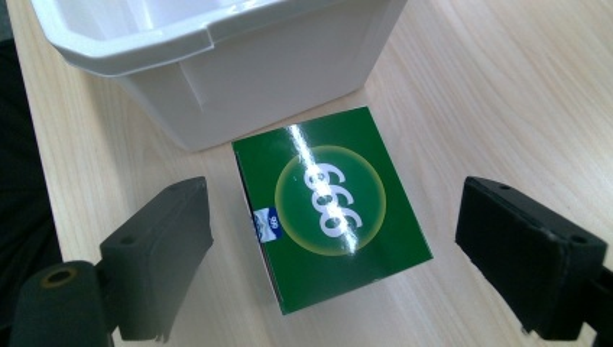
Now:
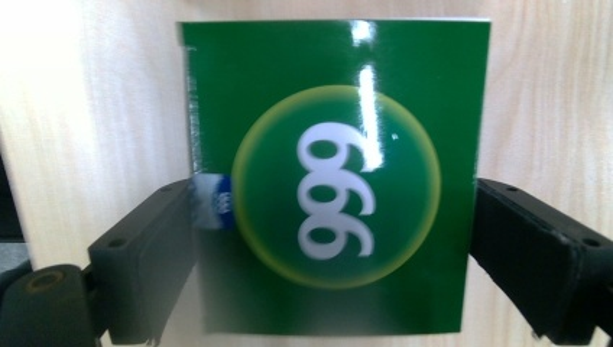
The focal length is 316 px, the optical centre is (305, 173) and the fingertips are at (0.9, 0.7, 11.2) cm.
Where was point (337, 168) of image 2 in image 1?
[327, 184]
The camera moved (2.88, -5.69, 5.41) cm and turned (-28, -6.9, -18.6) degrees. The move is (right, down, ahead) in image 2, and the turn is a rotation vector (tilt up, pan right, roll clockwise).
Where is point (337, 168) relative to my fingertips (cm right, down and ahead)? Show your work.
Match in image 1: (327, 184)
Lens distortion: small
Without the rotation = (327, 184) rotated by (28, 6.9, 18.6) degrees = (392, 35)
Disparity in y = 35 - 168 = -133 px
Pixels from centre = 35 - 173 = -138 px
Depth = (focal length * move down - pixels from centre * move ahead) / disparity = (316 * (-5.69) - (-138) * 5.41) / (-133) = (-1798.04 - (-746.58)) / (-133) = -1051.46 / (-133) = 7.9 cm
Right of the camera = (x - centre x) * depth / focal length = (337 - 305) * 7.9 / 316 = 0.8 cm
Down from the camera = (y - centre y) * depth / focal length = (168 - 173) * 7.9 / 316 = -0.1 cm
From the fingertips = (right, down, depth) - fingertips = (0.8, -0.1, 7.9) - (0.9, 0.7, 11.2) = (-0.1, -0.8, -3.3) cm
Between the fingers? maybe
